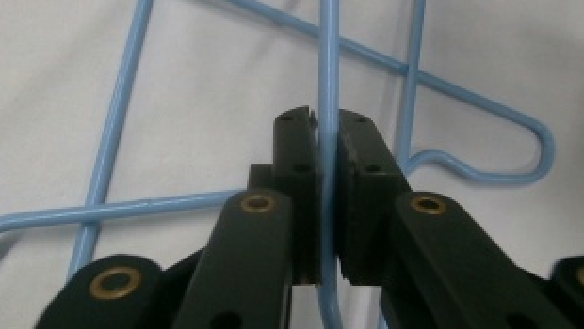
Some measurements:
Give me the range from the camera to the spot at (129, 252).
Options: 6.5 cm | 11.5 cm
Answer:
11.5 cm
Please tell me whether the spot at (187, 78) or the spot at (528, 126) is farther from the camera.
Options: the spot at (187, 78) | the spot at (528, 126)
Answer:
the spot at (528, 126)
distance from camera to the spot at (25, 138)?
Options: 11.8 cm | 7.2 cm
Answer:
11.8 cm
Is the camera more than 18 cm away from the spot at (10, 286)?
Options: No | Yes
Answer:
No
